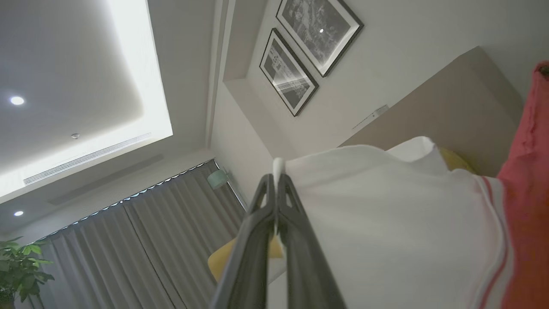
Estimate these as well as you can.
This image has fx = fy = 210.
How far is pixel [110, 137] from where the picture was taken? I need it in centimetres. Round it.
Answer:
The camera is 240 centimetres from pixel [110, 137].
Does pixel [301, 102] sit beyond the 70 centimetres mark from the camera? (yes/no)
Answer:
yes
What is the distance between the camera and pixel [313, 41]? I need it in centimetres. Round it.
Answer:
Close to 142 centimetres.
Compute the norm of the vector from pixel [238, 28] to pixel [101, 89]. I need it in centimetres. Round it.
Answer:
About 134 centimetres, straight-line.
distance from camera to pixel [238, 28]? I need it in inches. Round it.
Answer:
I'd say 66 inches.
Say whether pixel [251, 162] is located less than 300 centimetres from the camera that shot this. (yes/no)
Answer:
yes
